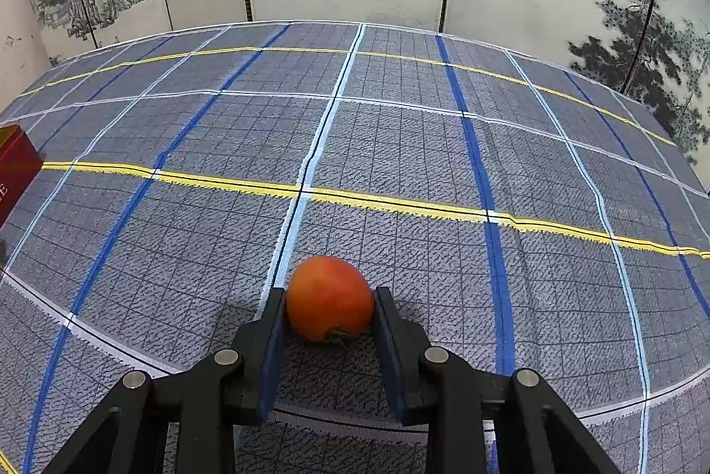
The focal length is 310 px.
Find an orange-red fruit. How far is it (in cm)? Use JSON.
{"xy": [330, 302], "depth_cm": 9.8}
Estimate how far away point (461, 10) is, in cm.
56.2
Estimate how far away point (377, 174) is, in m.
0.178
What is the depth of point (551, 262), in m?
0.134
